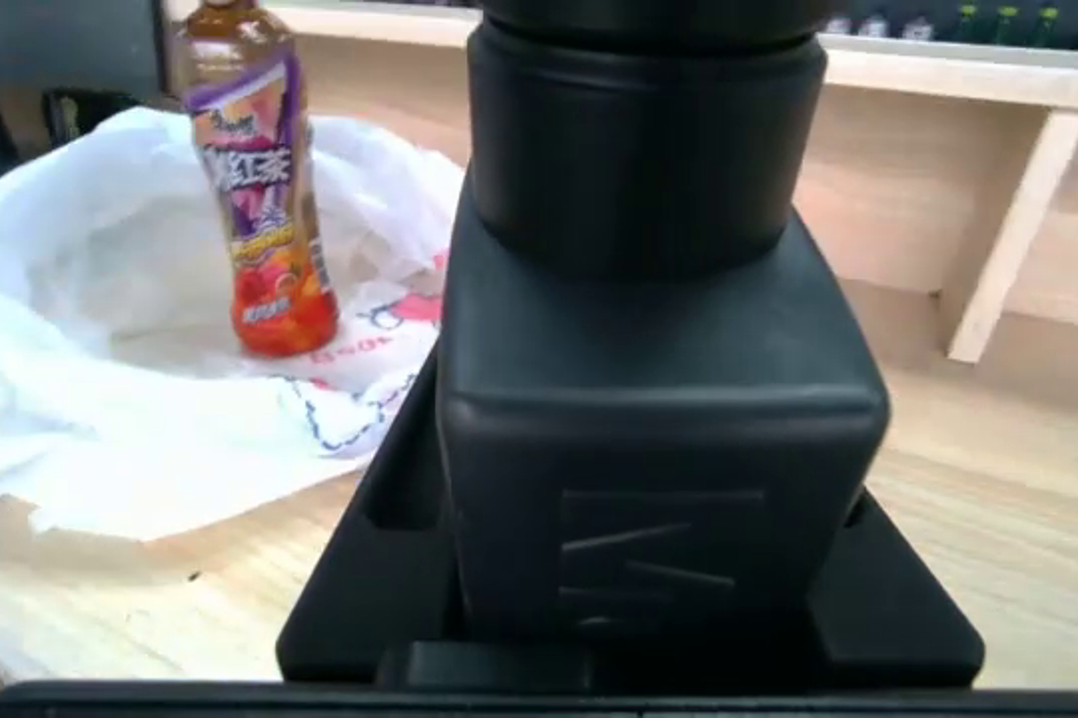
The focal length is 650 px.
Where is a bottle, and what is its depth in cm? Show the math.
Location: (242, 76)
Edges: (211, 183), (310, 169)
Size in pixels = √((310 - 211)² + (183 - 169)²) = 100 px
Real size ≈ 5.2 cm
Depth = focal length · real size / size in pixels = 650 · 5.2 / 100 = 33.8 cm
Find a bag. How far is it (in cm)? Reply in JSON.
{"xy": [118, 421], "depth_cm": 29.2}
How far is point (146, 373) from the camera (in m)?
0.32
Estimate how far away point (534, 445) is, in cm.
5.3
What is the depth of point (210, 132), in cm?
33.5
